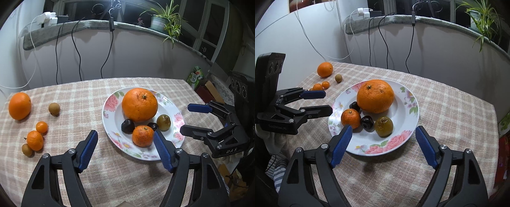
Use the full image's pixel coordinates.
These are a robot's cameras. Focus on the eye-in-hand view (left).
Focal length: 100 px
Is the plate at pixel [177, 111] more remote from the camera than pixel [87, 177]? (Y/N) Y
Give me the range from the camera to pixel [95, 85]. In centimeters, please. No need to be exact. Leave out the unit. 28
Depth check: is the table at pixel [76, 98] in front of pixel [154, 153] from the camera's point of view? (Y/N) N
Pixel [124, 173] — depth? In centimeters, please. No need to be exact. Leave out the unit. 13
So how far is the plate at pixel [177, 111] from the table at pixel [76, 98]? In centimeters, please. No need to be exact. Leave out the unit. 25
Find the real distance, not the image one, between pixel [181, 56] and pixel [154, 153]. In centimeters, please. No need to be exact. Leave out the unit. 68
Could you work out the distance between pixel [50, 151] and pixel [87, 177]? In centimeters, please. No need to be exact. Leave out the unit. 9
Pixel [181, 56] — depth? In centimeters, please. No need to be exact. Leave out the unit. 55
